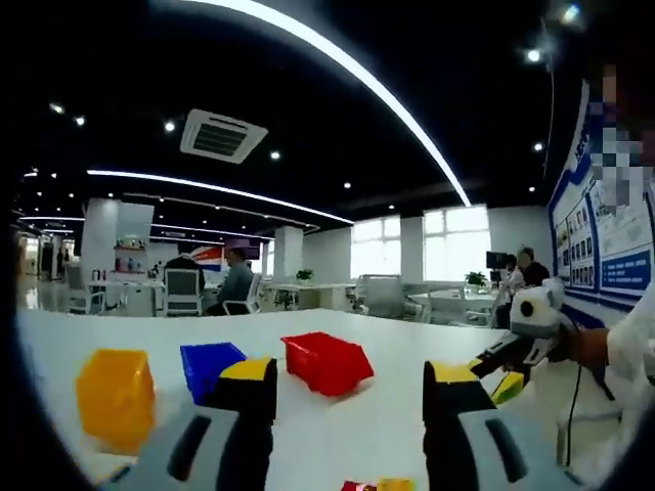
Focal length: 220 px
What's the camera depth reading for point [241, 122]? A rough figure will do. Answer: Roughly 1.7 metres.
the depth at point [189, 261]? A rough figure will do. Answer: About 2.1 metres from the camera.
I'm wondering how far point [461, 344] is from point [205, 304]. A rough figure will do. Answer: It's about 3.0 metres.
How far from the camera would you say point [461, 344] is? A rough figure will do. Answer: 0.6 metres or so.
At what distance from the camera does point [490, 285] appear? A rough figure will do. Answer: The depth is 2.8 metres.
